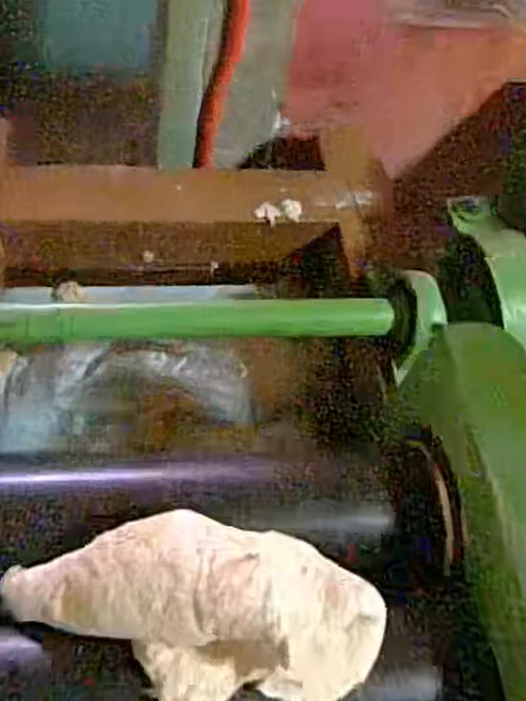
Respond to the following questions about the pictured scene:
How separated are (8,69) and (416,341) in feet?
2.232

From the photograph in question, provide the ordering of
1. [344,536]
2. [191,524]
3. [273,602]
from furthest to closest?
[344,536], [191,524], [273,602]

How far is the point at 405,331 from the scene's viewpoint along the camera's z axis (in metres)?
0.835

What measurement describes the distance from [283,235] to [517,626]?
1.860ft

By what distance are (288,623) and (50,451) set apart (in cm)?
60.8

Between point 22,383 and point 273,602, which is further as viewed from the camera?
point 22,383

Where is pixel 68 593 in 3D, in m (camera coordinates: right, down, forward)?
(-0.145, 0.173, 0.571)

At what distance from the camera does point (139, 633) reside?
1.802ft

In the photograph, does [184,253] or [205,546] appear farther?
[184,253]

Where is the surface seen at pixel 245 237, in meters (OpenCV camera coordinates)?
(-0.027, -0.161, 1.020)

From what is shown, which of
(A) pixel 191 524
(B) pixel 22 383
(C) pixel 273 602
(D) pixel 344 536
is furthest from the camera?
(B) pixel 22 383

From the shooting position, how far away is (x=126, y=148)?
1.105 metres

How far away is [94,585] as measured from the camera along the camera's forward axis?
561mm

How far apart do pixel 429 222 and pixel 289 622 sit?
61.3cm

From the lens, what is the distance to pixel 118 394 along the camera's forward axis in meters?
1.062

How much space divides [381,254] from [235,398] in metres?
0.285

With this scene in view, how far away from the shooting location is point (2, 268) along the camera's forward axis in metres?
0.953

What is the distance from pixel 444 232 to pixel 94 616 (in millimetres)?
643

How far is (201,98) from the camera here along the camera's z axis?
3.551 feet

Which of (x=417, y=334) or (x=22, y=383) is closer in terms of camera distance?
(x=417, y=334)

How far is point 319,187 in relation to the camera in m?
1.023

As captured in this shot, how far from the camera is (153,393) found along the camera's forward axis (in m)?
1.069

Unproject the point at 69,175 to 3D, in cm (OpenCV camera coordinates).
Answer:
(-28.9, -26.1, 105.5)
